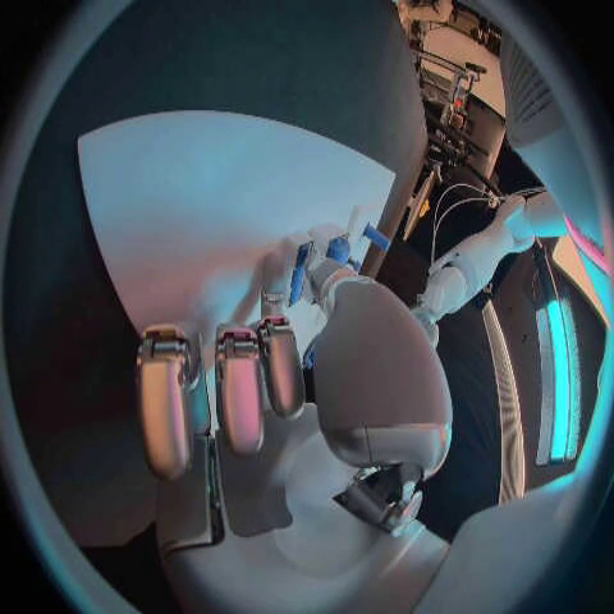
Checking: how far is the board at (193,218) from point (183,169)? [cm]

1.9 centimetres

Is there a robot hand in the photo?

Yes, there is.

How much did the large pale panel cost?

I can't tell its price from the photo.

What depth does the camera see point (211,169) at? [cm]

6.2 centimetres

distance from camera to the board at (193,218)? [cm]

6.7 centimetres

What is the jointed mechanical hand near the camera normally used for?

It is used for gripping and handling objects.

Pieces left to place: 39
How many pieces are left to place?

39 pieces

